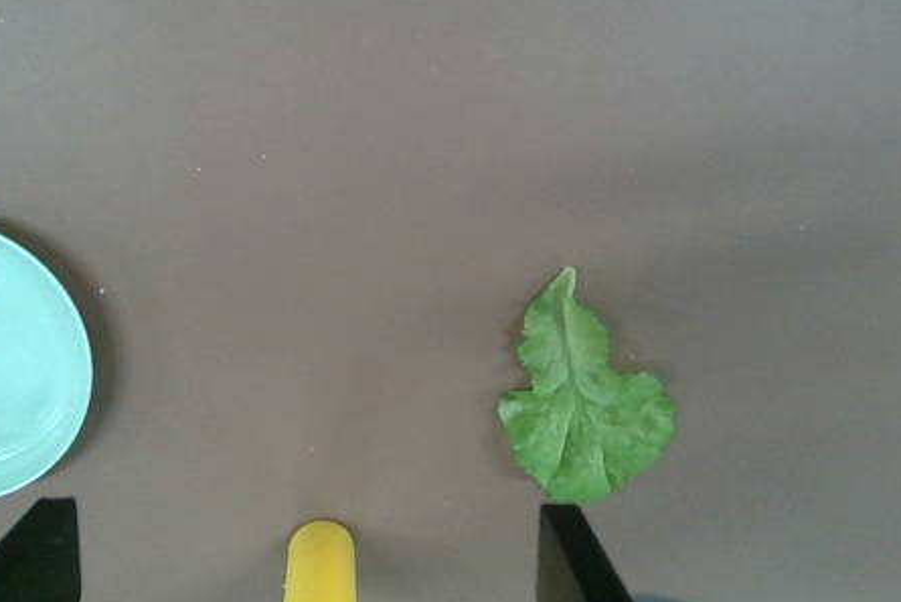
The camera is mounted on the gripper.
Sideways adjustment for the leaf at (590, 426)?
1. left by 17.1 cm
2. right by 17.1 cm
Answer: 2.
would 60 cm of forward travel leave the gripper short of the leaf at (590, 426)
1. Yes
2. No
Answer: 2.
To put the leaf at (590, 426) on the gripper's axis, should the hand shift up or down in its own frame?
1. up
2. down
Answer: 2.
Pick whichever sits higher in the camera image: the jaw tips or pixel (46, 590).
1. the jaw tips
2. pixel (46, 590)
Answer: 1.
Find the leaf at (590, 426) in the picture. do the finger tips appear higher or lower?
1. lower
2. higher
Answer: 1.
